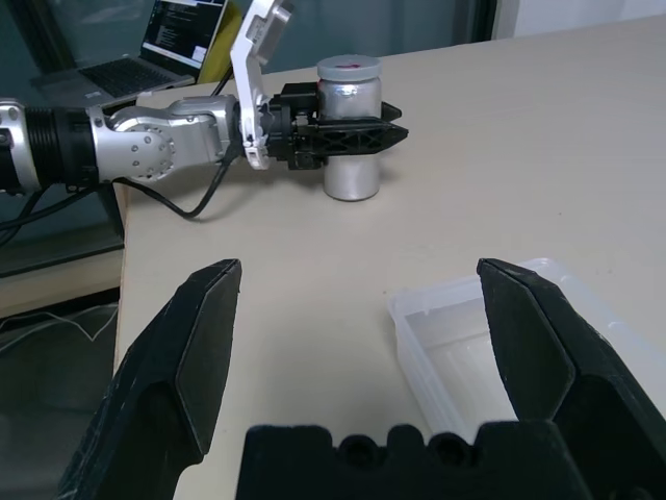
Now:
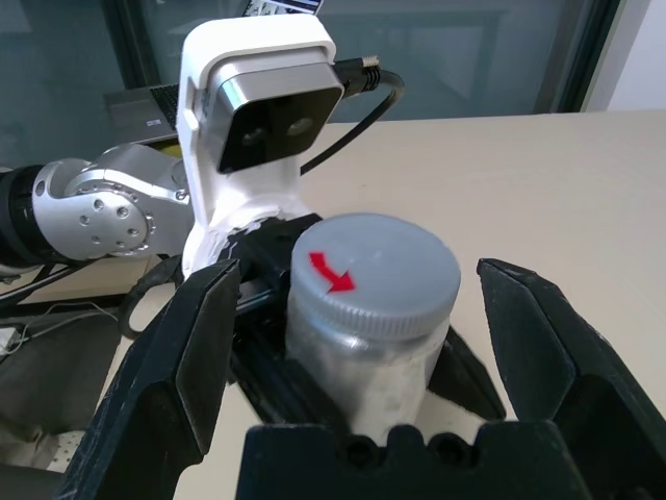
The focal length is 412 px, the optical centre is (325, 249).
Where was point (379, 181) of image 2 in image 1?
hidden
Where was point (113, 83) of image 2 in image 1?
[27, 78]
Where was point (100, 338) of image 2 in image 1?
[63, 344]
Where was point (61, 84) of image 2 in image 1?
out of view
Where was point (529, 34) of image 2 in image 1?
out of view
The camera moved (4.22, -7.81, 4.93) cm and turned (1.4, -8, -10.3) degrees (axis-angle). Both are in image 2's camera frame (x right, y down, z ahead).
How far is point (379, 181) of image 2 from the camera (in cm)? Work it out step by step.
Same point in image 1: hidden, so can't triangulate
Estimated depth ≈ 51.0 cm
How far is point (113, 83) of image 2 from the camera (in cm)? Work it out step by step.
Same point in image 1: (27, 78)
Lens distortion: small
Without the rotation = (27, 78) rotated by (-1.4, 8, 10.3) degrees = (139, 61)
Shift in x = 139 − 113 = 26 px
Pixels from centre = 139 − 325 = -186 px
Depth = (focal length × move right − pixels from centre × move ahead) ÷ shift = (412 × 4.22 − (-186) × 4.93) ÷ 26 = (1738.64 − (-916.98)) ÷ 26 = 2655.62 ÷ 26 = 102.1 cm
